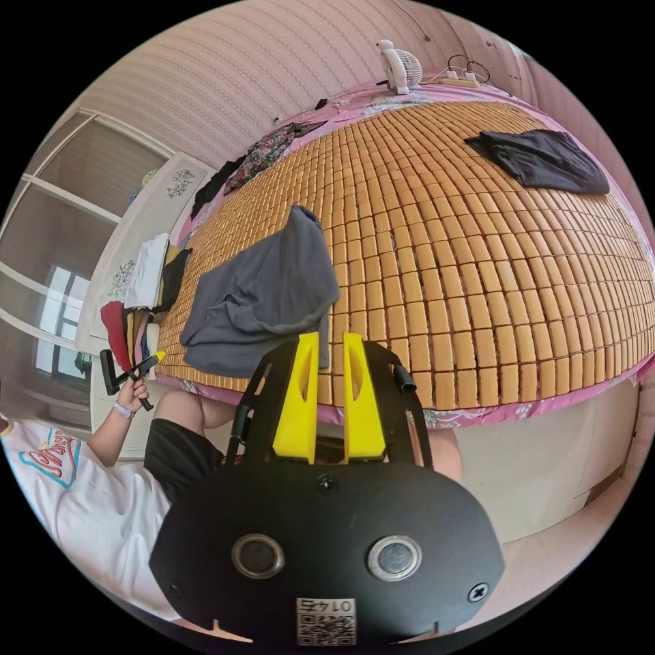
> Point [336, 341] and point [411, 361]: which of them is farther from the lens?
point [336, 341]
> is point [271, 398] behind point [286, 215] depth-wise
no
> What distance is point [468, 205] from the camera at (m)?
0.179
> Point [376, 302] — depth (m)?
0.219
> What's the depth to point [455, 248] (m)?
0.181
